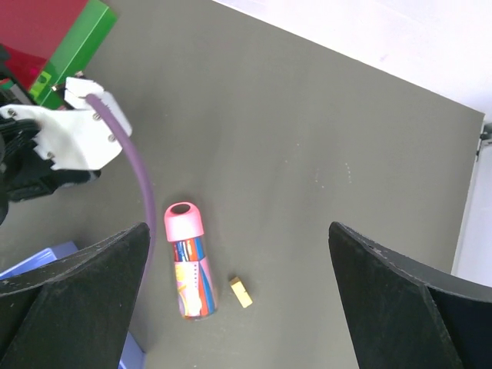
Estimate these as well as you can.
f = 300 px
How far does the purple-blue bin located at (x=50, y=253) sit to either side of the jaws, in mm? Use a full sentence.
For the fingers to line up with the purple-blue bin located at (x=50, y=253), the hand should shift 185mm to the left.
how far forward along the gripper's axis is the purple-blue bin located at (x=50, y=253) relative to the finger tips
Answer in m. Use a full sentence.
Ignoring sideways offset, the purple-blue bin located at (x=50, y=253) is ahead of the fingertips along the tool axis by 0.056m.
